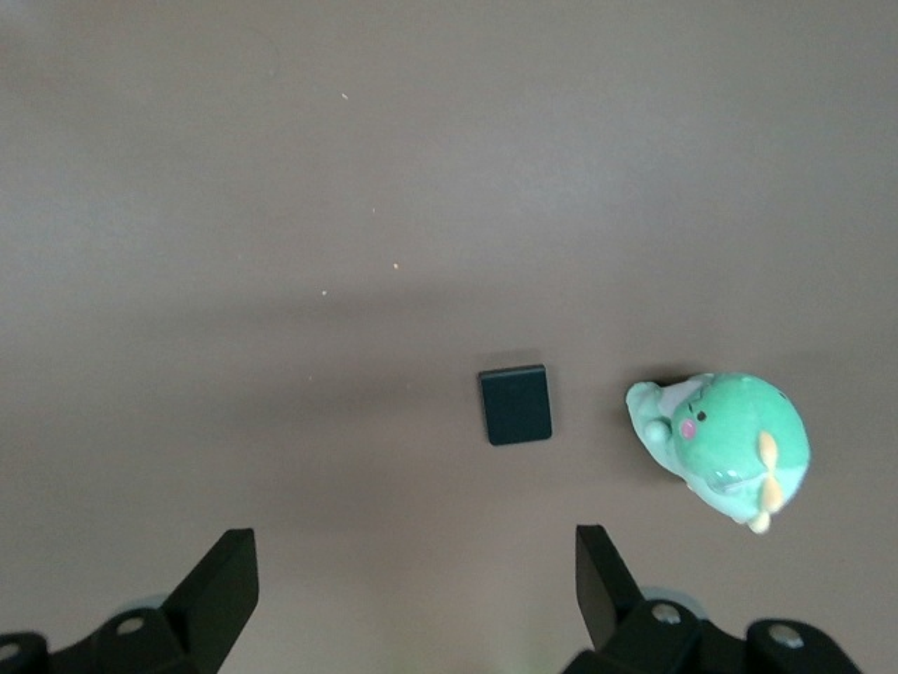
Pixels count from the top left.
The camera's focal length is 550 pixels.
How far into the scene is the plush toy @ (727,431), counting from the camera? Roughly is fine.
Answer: The depth is 43cm.
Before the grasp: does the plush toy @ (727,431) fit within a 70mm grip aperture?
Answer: no
